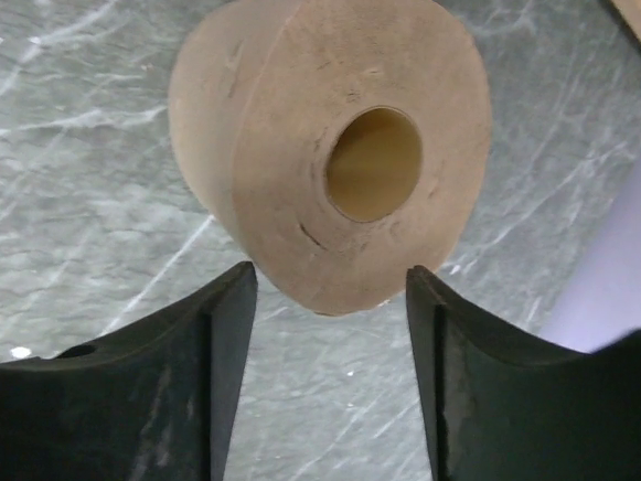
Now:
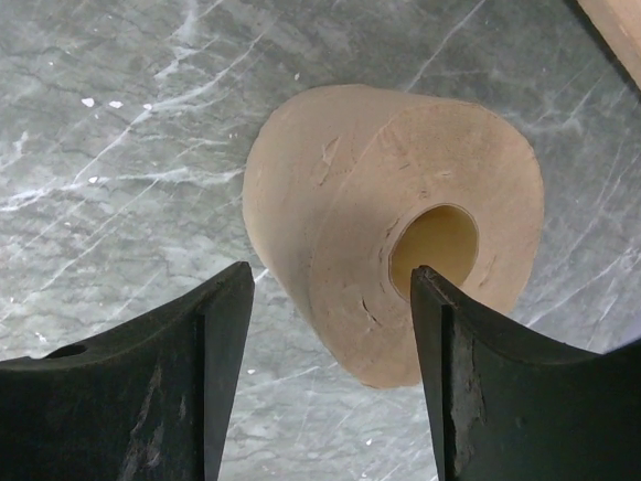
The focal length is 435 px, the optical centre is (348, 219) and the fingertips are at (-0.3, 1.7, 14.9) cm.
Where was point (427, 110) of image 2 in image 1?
out of view
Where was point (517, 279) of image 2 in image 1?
[471, 185]
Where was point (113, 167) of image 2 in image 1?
[9, 116]
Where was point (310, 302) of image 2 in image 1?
[241, 231]
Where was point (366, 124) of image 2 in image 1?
[272, 19]
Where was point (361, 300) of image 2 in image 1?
[298, 224]
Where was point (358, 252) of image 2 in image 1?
[285, 170]
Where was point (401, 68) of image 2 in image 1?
out of view
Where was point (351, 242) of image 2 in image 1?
[276, 160]
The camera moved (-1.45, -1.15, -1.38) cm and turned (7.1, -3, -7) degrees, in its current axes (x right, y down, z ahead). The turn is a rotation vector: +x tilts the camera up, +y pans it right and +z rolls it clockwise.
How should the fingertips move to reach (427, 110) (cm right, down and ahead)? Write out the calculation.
Same point in image 1: out of view, so can't triangulate
Estimated depth ~ 14.1 cm
Right of the camera = (x - centre x) * depth / focal length = (427 - 348) * 14.1 / 435 = 2.6 cm
Down from the camera = (y - centre y) * depth / focal length = (110 - 219) * 14.1 / 435 = -3.5 cm
From the fingertips = (right, down, depth) - fingertips = (2.6, -3.5, 14.1) - (-0.3, 1.7, 14.9) = (2.9, -5.2, -0.8) cm
Between the fingers? no
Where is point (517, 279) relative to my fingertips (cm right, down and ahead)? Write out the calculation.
Same point in image 1: (471, 185)
Lens distortion: small
Corrected for the turn = (471, 185) rotated by (-7.1, 3, 7) degrees = (496, 256)
Disparity in y = 256 - 279 = -23 px
Pixels from centre = 256 - 219 = 37 px
Depth = (focal length * move down - pixels from centre * move ahead) / disparity = (435 * (-1.15) - 37 * (-1.38)) / (-23) = (-500.25 - (-51.06)) / (-23) = -449.19 / (-23) = 19.5 cm
Right of the camera = (x - centre x) * depth / focal length = (517 - 348) * 19.5 / 435 = 7.6 cm
Down from the camera = (y - centre y) * depth / focal length = (279 - 219) * 19.5 / 435 = 2.7 cm
From the fingertips = (right, down, depth) - fingertips = (7.6, 2.7, 19.5) - (-0.3, 1.7, 14.9) = (7.9, 1.0, 4.6) cm
Between the fingers? no
